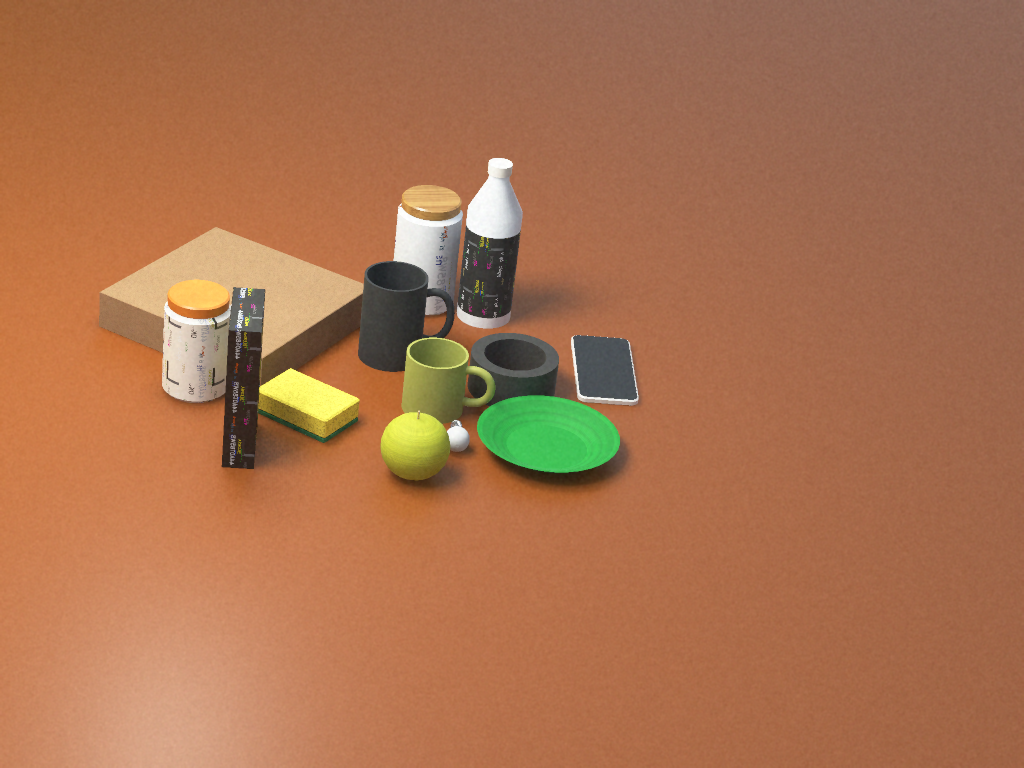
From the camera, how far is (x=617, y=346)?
2921mm

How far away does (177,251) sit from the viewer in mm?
2928

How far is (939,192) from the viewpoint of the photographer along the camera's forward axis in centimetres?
344.8

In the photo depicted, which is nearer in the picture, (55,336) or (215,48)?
(55,336)

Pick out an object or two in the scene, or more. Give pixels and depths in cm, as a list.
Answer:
- jar (430, 238): 288.8 cm
- mug (440, 379): 269.9 cm

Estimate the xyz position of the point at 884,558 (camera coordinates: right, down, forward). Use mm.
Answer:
(417, 196, 2585)

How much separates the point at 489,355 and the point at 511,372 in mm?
74

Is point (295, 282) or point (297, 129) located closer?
point (295, 282)

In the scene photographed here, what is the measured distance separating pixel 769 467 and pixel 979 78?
1.372m

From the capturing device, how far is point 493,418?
272.2 centimetres

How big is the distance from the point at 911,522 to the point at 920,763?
438 millimetres

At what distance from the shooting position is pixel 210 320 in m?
2.659

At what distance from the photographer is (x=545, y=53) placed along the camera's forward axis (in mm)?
3751

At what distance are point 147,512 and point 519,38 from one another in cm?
152.3

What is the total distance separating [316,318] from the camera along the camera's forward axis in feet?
9.242

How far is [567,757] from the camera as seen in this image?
7.313 ft

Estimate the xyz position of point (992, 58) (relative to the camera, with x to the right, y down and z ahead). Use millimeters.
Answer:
(822, -557, 3944)

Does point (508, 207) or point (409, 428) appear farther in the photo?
point (508, 207)
